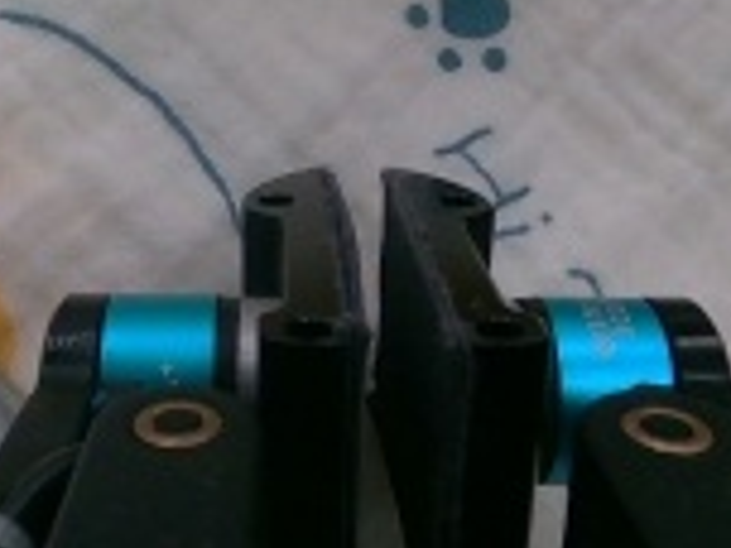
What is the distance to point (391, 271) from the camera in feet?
0.299

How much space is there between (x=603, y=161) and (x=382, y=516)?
0.061m

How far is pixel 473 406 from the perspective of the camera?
0.242ft

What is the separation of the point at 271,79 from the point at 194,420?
68mm

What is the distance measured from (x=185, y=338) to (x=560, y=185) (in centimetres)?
6.8

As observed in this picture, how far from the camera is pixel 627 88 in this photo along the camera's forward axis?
14.1cm

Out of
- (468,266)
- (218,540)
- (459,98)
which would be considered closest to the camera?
(218,540)

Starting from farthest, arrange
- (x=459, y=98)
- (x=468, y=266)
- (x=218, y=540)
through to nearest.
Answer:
(x=459, y=98), (x=468, y=266), (x=218, y=540)

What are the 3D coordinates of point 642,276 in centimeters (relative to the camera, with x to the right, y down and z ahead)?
(3.3, 0.0, 12.9)

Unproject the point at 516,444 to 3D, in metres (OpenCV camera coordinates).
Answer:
(0.010, 0.012, 0.075)

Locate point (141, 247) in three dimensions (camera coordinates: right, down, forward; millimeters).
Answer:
(-25, -3, 115)

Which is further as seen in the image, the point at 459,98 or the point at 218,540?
the point at 459,98

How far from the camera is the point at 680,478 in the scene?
66 millimetres

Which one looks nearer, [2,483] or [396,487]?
[2,483]

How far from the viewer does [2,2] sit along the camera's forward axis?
12.4cm

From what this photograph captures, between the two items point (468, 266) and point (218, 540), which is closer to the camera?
point (218, 540)

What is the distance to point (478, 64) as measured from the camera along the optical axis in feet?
0.449

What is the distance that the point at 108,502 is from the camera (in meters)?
0.060

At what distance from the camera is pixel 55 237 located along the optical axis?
113 mm

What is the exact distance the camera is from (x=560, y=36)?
0.467 ft

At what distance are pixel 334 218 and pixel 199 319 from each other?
19 mm

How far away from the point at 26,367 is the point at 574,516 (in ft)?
0.196
